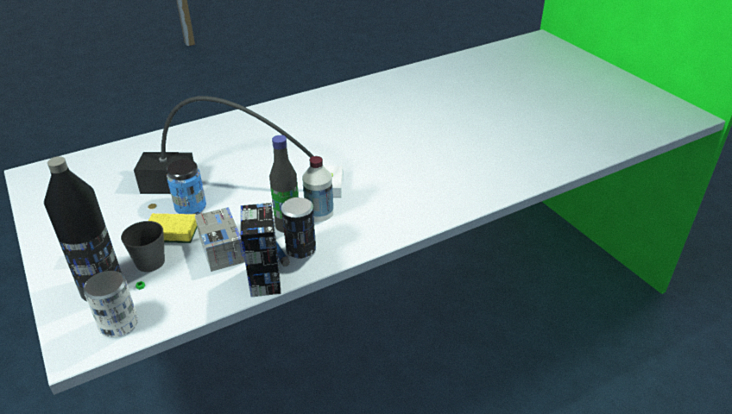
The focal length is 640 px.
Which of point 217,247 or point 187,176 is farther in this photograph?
point 187,176

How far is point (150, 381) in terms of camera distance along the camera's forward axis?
196.3cm

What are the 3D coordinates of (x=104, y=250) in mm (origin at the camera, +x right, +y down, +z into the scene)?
(-501, 84, 1230)

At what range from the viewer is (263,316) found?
2172 mm

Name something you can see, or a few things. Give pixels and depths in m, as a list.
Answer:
- cup (142,236): 1.370 m
- bottle (78,224): 1.163 m
- sponge (176,227): 1.419 m

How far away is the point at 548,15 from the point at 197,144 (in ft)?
4.42

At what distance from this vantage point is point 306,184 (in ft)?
4.67

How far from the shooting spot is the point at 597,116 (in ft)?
6.06

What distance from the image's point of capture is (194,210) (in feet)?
4.89

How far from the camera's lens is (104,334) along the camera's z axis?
3.945 ft

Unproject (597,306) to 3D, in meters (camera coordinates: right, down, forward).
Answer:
(0.793, 0.341, 2.195)

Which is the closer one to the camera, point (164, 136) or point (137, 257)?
point (137, 257)

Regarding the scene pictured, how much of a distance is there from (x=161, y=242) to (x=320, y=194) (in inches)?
13.89

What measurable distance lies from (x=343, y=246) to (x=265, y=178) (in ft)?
1.09

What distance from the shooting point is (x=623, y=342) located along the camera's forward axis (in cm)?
207.0

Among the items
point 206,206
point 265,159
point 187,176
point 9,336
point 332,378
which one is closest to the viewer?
point 187,176

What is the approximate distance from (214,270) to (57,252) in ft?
1.18

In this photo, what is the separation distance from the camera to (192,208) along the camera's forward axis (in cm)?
148.3
